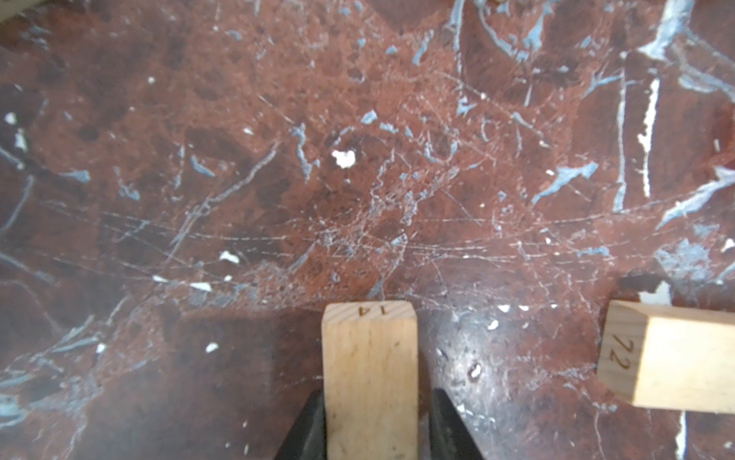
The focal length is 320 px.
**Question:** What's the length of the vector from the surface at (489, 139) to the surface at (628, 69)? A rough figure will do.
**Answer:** 2 inches

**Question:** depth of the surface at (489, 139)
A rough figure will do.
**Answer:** 4 inches

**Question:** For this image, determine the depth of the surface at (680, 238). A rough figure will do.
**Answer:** 4 inches

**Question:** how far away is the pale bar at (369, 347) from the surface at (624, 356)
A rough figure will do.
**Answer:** 3 inches

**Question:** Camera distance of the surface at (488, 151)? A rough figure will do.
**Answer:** 4 inches

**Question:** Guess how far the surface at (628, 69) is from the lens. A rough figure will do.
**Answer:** 4 inches

